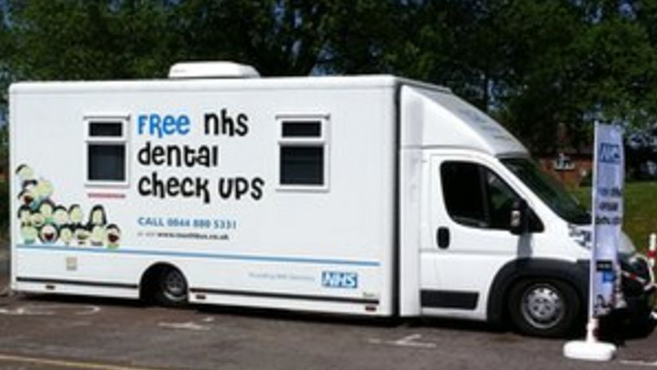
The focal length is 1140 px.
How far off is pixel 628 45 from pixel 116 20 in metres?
30.7

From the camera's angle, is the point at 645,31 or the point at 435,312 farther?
the point at 645,31

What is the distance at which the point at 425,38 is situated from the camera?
28.9 m

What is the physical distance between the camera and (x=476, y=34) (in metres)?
31.7

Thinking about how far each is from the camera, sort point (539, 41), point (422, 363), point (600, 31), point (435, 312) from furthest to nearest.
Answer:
point (600, 31)
point (539, 41)
point (435, 312)
point (422, 363)

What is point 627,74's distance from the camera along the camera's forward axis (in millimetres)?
52760

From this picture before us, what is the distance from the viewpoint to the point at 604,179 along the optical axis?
10.9 m

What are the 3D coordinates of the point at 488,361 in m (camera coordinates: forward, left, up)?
(10.25, -1.44, -1.59)

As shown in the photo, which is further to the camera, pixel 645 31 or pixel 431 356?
pixel 645 31

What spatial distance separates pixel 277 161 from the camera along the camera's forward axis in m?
12.8

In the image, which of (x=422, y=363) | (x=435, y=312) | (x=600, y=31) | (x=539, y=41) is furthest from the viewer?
(x=600, y=31)

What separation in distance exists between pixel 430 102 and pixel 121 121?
12.5 feet

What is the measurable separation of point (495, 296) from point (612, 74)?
43.9 m

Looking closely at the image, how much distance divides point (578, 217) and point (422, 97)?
2092mm

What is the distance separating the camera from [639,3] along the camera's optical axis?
60977 mm

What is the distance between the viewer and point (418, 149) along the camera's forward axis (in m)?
12.2

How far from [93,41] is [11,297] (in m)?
15.1

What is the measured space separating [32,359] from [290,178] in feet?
12.1

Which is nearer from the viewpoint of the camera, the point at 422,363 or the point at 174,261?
the point at 422,363

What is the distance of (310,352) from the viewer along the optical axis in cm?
1071

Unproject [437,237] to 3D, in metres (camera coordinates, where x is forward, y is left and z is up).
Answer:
(12.03, -1.15, -0.56)

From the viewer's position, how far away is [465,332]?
474 inches

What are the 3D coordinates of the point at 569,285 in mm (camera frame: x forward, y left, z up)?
(11394, -2415, -1010)
